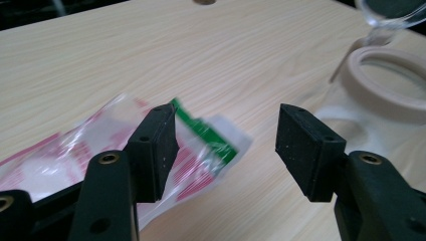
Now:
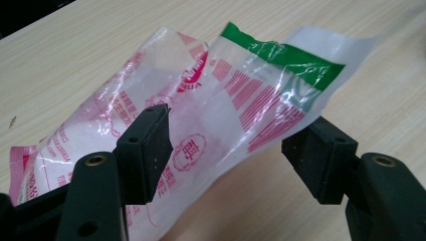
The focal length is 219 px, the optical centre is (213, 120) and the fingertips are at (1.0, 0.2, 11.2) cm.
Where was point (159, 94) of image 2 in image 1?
[113, 146]
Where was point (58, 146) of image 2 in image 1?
[14, 184]
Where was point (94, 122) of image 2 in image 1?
[53, 164]
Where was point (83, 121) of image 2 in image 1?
[42, 162]
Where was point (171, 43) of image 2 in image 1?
[127, 106]
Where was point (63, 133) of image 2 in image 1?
[21, 171]
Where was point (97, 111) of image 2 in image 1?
[57, 156]
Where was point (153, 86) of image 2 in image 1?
[108, 139]
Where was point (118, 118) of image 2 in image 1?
[74, 163]
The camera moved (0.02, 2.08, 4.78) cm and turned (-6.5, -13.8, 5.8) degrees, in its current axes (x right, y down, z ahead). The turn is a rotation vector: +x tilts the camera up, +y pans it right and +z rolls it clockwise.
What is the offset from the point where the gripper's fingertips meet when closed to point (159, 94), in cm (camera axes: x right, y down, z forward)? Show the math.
In image 1: (113, 146)
Lens distortion: small
Corrected for the turn = (113, 146) rotated by (6.5, 13.8, -5.8) degrees = (174, 127)
Parallax in y = 127 - 94 = 33 px
Pixels from centre = 127 - 120 = 7 px
Depth = (focal length * move down - pixels from centre * move ahead) / parallax = (219 * 2.08 - 7 * 4.78) / 33 = (455.52 - 33.46) / 33 = 422.06 / 33 = 12.8 cm
Right of the camera = (x - centre x) * depth / focal length = (159 - 213) * 12.8 / 219 = -3.2 cm
Down from the camera = (y - centre y) * depth / focal length = (94 - 120) * 12.8 / 219 = -1.5 cm
Offset = (right, down, depth) - fingertips = (-3.2, -1.5, 12.8) - (1.0, 0.2, 11.2) = (-4.2, -1.7, 1.6) cm
Is that point where the fingertips would close? no
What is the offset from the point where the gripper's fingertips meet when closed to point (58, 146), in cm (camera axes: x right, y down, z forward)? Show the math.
In image 1: (14, 184)
Lens distortion: small
Corrected for the turn = (14, 184) rotated by (6.5, 13.8, -5.8) degrees = (103, 164)
Parallax in x = 103 - 58 = 45 px
Pixels from centre = 103 - 213 = -110 px
Depth = (focal length * move right - pixels from centre * move ahead) / parallax = (219 * 0.02 - (-110) * 4.78) / 45 = (4.38 - (-525.8)) / 45 = 530.18 / 45 = 11.8 cm
Right of the camera = (x - centre x) * depth / focal length = (58 - 213) * 11.8 / 219 = -8.4 cm
Down from the camera = (y - centre y) * depth / focal length = (146 - 120) * 11.8 / 219 = 1.4 cm
Offset = (right, down, depth) - fingertips = (-8.4, 1.4, 11.8) - (1.0, 0.2, 11.2) = (-9.4, 1.2, 0.6) cm
Is that point where the fingertips would close? no
